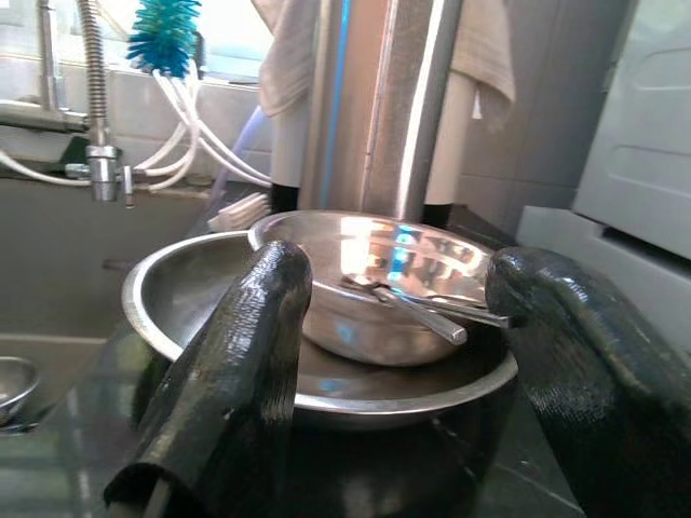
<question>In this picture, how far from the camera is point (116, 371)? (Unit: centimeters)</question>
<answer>18.5 cm</answer>
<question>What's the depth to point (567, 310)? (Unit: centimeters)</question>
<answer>6.8 cm</answer>
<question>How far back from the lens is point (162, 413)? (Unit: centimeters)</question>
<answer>5.4 cm</answer>
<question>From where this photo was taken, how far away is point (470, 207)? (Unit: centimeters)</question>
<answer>62.2 cm</answer>
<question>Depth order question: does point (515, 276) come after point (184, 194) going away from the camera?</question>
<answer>nope</answer>
